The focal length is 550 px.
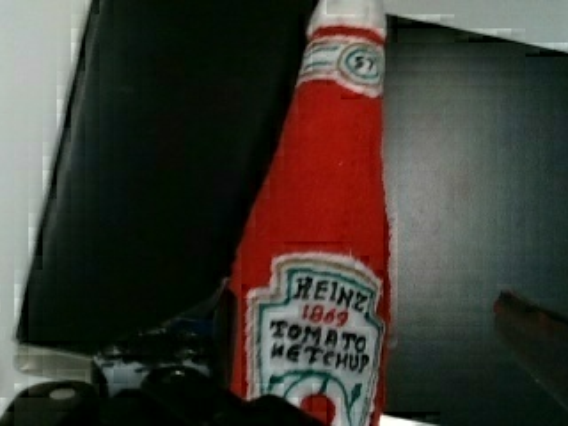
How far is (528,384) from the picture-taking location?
0.365 metres

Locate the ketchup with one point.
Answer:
(322, 220)

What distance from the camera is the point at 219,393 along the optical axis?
98 millimetres

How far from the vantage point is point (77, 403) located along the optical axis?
91mm

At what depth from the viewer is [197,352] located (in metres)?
0.115

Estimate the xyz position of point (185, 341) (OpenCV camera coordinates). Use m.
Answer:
(-0.021, 0.028, 0.119)

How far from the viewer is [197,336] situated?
12.2cm

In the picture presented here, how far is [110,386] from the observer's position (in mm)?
102

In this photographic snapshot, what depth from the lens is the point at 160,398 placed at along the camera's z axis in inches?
3.77

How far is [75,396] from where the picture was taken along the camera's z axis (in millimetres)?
92
